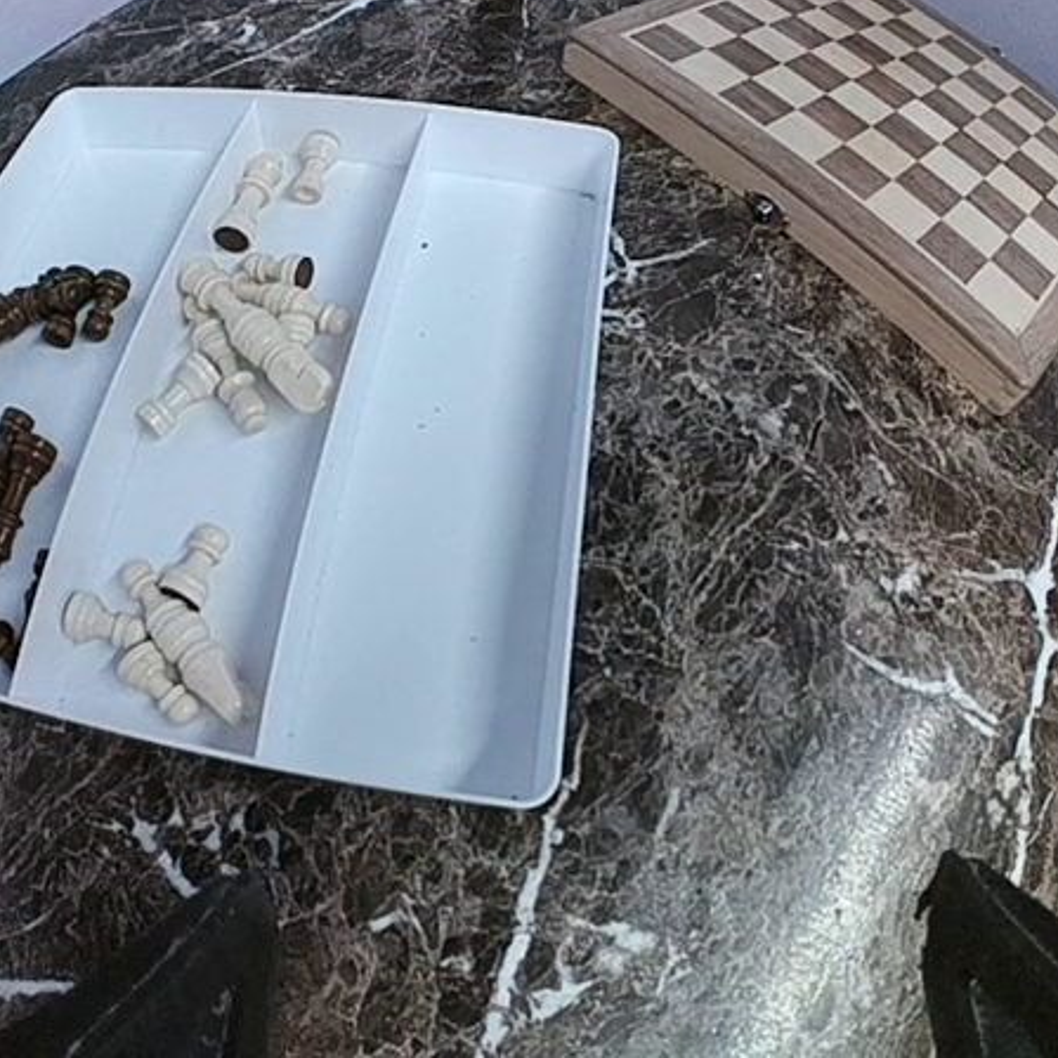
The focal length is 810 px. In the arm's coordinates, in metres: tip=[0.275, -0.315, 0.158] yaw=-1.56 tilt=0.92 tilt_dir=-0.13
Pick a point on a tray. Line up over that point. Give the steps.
Tray: at (475, 631)
Spot straight below the gripper: (514, 907)
Offset right in the image ≈ -0.014 m
Offset up in the image ≈ 0.086 m
Image right, in the arm's axes = (cos(yaw), sin(yaw)) = (cos(-1.56), sin(-1.56)) = (0.011, -1.000)
Image up, in the arm's axes = (-sin(yaw), cos(yaw)) = (1.000, 0.011)
Move = offset right × image right + offset up × image up = -0.014 × (0.011, -1.000) + 0.086 × (1.000, 0.011) = (0.086, 0.015) m
Goal = tip + move = (0.275, -0.315) + (0.086, 0.015) = (0.361, -0.300) m
Length of the move = √(0.086² + 0.015²) = 0.087 m
Already lined up (within 0.02 m)? 0.087 ≥ 0.02, so no
